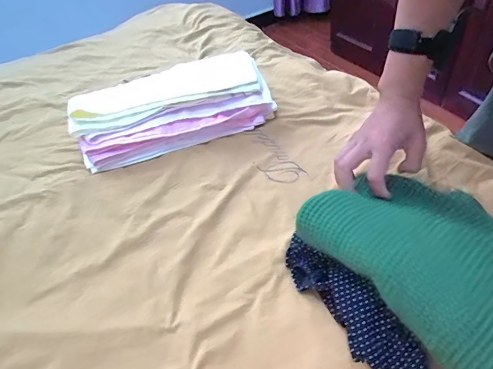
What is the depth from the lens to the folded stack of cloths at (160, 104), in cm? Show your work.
Edges: (70, 134), (263, 76)
Actual span parallel to the image plane ≈ 38.9 cm
Span in pixels = √((263 - 70)² + (134 - 76)²) = 202 px
Focal length ≈ 370 px
Distance from the camera = focal length × actual span / span in pixels = 370 × 38.9 / 202 = 71.3 cm
